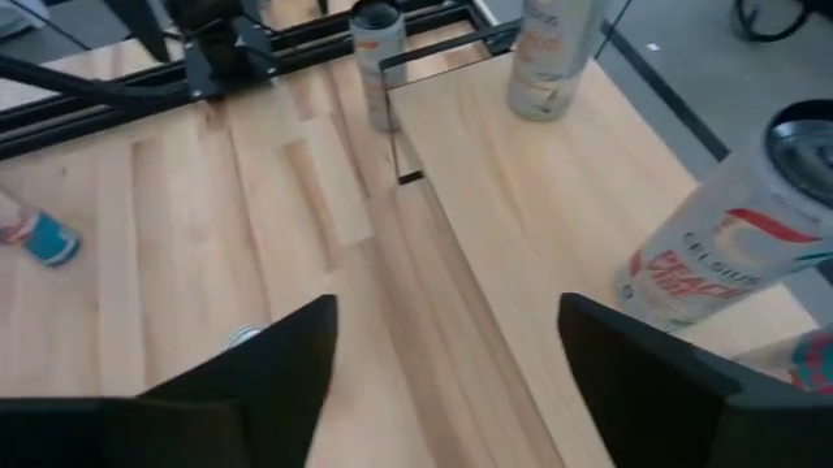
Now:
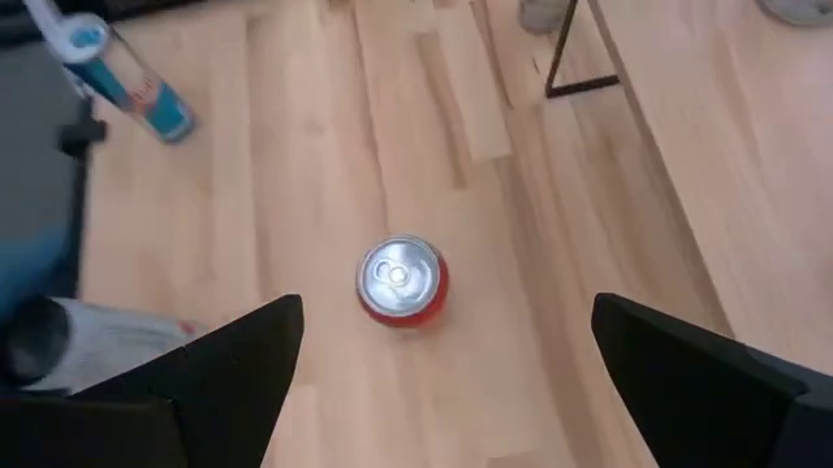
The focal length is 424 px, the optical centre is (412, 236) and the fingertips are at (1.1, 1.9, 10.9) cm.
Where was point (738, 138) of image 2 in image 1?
[507, 207]
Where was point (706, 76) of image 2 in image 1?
[480, 162]
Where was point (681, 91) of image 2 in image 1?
[464, 177]
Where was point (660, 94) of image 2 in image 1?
[449, 181]
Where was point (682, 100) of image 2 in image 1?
[465, 184]
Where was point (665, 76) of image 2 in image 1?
[452, 166]
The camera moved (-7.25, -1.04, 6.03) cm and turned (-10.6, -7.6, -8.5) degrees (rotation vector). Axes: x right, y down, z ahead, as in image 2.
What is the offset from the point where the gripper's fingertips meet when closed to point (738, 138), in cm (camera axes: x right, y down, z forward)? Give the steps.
Same point in image 1: (507, 207)
Lens distortion: small
Without the rotation = (507, 207) rotated by (10.6, 7.6, 8.5) degrees = (581, 144)
Shift in x = 581 - 738 = -157 px
Pixels from centre = 581 - 412 = 169 px
Depth = (focal length * move right - pixels from centre * move ahead) / shift = (424 * (-7.25) - 169 * 6.03) / (-157) = (-3074 - 1019.07) / (-157) = -4093.07 / (-157) = 26.1 cm
Right of the camera ≈ 20.3 cm
Down from the camera ≈ -6.1 cm
From the fingertips = (right, down, depth) - fingertips = (20.3, -6.1, 26.1) - (1.1, 1.9, 10.9) = (19.2, -8.0, 15.2) cm
Between the fingers? no
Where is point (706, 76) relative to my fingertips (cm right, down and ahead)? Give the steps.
Same point in image 1: (480, 162)
Lens distortion: small
Without the rotation = (480, 162) rotated by (10.6, 7.6, 8.5) degrees = (562, 90)
Shift in x = 562 - 706 = -144 px
Pixels from centre = 562 - 412 = 150 px
Depth = (focal length * move right - pixels from centre * move ahead) / shift = (424 * (-7.25) - 150 * 6.03) / (-144) = (-3074 - 904.5) / (-144) = -3978.5 / (-144) = 27.6 cm
Right of the camera ≈ 19.4 cm
Down from the camera ≈ -10.6 cm
From the fingertips = (right, down, depth) - fingertips = (19.4, -10.6, 27.6) - (1.1, 1.9, 10.9) = (18.3, -12.5, 16.7) cm
Between the fingers? no
